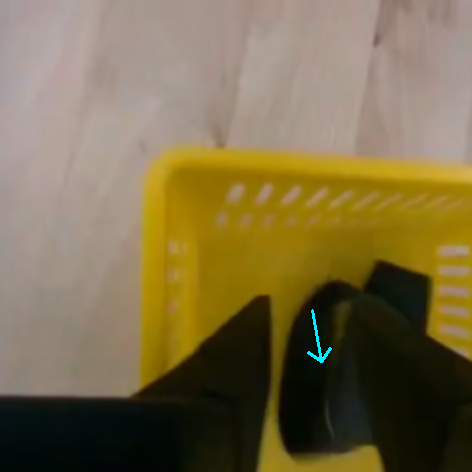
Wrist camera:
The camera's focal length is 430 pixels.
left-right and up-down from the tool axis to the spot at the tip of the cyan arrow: 5 mm right, then 18 mm down.
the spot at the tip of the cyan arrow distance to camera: 120 mm.
